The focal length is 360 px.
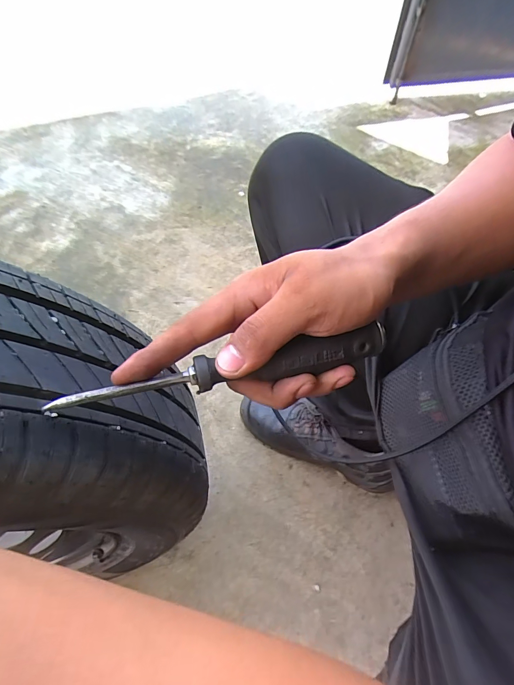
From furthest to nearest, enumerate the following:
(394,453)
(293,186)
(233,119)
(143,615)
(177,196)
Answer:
(233,119) > (177,196) > (293,186) > (394,453) > (143,615)

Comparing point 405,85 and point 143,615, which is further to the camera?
point 405,85

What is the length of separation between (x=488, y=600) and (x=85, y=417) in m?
0.296

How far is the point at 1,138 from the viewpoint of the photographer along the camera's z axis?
1.207 m

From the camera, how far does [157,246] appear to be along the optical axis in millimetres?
980

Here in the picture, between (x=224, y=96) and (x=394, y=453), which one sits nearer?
(x=394, y=453)

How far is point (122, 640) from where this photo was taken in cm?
11.0

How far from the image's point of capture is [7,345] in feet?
0.643

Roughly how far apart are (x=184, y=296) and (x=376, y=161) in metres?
0.891

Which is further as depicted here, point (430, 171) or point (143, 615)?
point (430, 171)

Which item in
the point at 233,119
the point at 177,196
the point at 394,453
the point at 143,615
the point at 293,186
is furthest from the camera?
the point at 233,119

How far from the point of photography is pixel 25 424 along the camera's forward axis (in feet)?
0.607

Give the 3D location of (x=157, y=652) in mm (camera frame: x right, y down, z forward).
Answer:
(-30, 94, 110)

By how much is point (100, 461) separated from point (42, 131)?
1480 mm

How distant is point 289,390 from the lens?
0.697ft

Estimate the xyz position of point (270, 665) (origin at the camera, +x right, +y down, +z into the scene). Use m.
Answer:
(0.004, 0.104, 0.117)

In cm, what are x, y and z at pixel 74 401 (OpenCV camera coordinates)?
(-9.6, 3.1, 19.2)

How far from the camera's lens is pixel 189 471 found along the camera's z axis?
298mm

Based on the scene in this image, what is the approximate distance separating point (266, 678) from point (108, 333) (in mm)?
217

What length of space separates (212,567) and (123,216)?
35.84 inches

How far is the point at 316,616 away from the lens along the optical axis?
0.531 metres

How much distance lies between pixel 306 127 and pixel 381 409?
1.449 meters

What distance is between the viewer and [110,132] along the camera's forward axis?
128.3 cm
